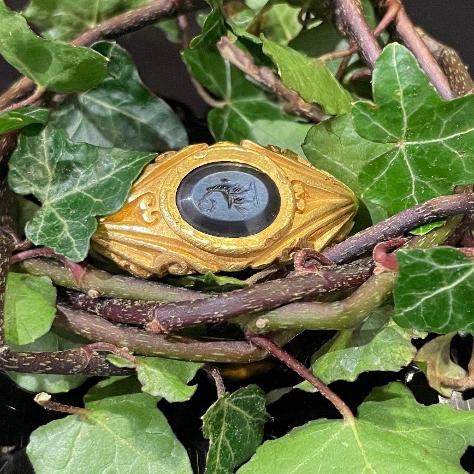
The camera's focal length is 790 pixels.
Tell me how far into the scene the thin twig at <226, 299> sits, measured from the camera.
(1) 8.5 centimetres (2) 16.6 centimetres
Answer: 1
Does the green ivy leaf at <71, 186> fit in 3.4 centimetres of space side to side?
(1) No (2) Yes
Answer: 2
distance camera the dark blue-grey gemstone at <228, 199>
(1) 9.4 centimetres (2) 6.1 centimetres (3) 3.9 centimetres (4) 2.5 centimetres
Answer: 1
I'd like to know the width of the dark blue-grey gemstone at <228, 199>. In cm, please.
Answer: 0.9 centimetres
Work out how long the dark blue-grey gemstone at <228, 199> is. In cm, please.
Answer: 1.2 centimetres
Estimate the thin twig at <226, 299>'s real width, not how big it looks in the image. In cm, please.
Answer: 0.3 centimetres
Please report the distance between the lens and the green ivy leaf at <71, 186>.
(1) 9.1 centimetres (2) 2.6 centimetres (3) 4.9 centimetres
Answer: 1
